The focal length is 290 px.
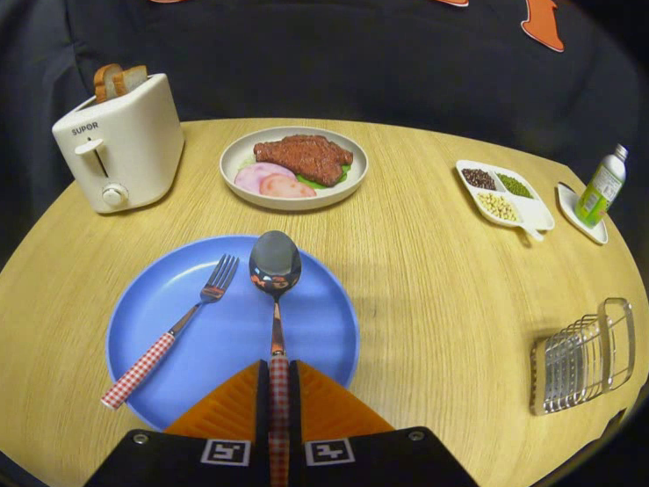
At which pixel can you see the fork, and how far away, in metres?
[176,331], 0.188 metres

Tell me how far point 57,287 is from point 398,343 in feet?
1.223

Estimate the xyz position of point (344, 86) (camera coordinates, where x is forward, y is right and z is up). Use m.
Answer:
(0.552, 0.059, 0.398)

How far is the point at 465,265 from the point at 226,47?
67.0 centimetres

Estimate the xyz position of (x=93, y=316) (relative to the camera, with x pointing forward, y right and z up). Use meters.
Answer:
(0.209, -0.226, -0.085)

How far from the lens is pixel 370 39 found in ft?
1.475

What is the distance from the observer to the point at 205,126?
1.699 feet

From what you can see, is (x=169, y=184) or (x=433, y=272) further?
(x=169, y=184)

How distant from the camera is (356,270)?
0.280 metres

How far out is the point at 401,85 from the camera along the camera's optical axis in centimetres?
53.3

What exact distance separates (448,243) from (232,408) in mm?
293

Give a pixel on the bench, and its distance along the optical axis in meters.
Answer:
(439, 298), 0.259 meters

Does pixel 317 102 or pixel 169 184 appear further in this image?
pixel 317 102

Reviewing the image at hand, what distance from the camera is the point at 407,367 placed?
210 mm

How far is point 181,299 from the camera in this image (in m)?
0.228

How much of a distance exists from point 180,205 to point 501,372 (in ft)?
1.383

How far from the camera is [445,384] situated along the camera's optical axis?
19.7 cm

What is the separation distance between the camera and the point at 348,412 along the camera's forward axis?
0.088m

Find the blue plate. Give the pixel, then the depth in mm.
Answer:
(325, 320), 225 mm

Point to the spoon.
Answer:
(275,267)

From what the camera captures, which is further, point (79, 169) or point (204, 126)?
point (204, 126)

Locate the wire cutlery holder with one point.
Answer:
(580, 357)
